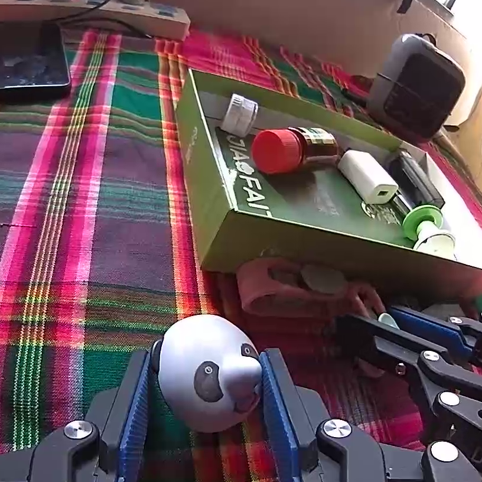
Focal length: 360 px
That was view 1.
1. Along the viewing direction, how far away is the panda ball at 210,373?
Somewhere near 108 millimetres.
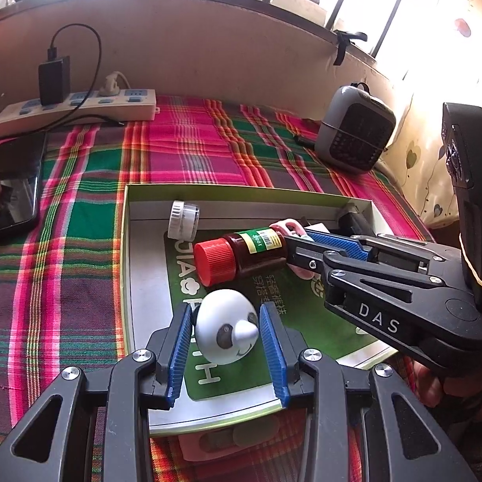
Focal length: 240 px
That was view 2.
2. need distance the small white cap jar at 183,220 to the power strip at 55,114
Close to 255 millimetres.
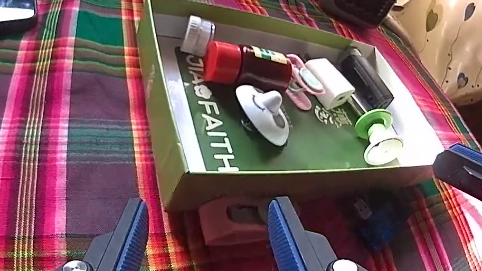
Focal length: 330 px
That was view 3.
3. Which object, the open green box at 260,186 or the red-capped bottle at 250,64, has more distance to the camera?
My answer is the red-capped bottle.
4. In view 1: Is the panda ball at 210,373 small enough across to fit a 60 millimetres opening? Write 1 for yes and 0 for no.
1
